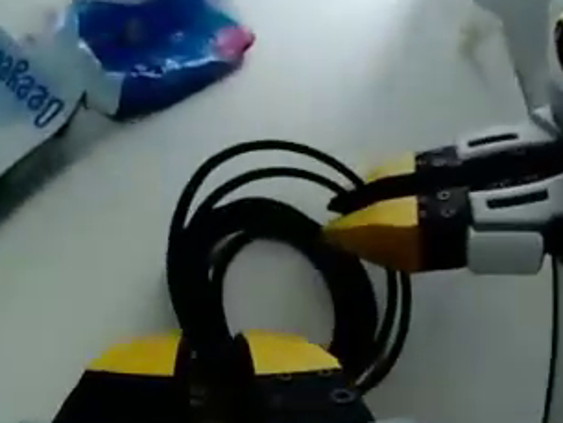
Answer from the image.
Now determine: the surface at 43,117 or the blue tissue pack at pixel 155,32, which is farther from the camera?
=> the blue tissue pack at pixel 155,32
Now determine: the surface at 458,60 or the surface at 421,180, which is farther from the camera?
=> the surface at 458,60
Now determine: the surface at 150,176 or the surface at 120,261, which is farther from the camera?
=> the surface at 150,176
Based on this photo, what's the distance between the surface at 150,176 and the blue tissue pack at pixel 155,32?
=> 9.8 centimetres
